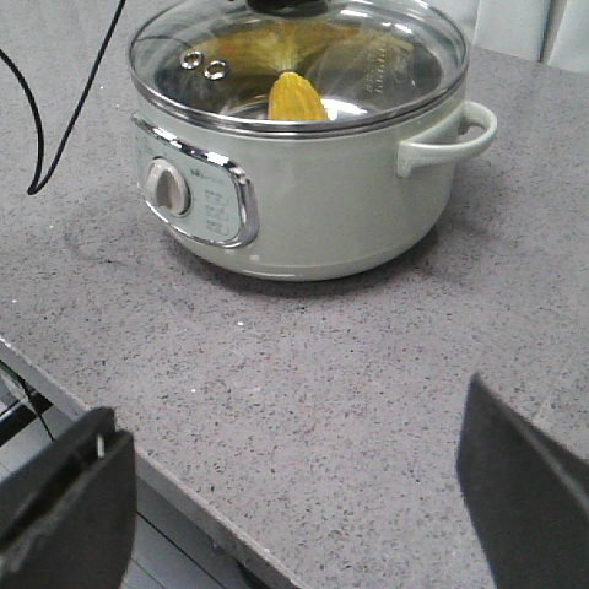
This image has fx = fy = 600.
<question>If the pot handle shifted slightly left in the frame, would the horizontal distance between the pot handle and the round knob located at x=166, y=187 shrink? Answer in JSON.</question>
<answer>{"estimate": "yes"}</answer>
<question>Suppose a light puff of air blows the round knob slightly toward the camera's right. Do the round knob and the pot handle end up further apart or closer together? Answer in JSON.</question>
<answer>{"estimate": "closer together"}</answer>
